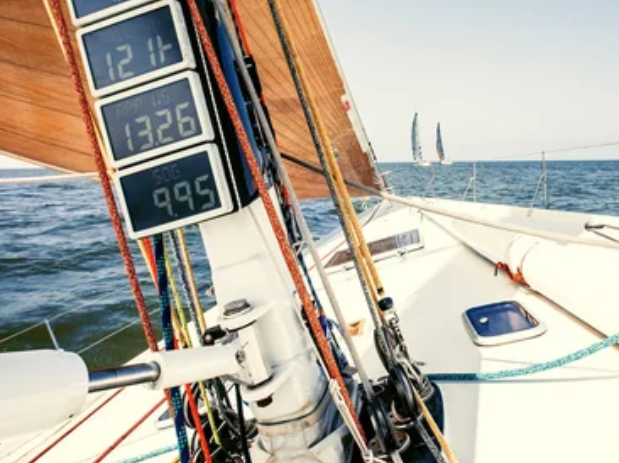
What is the longest dimension of the instrument display panel at (175, 191) in cm?
17.7 centimetres
What's the distance from my viewpoint to the instrument display panel at (175, 191) in cm?
80.9 centimetres
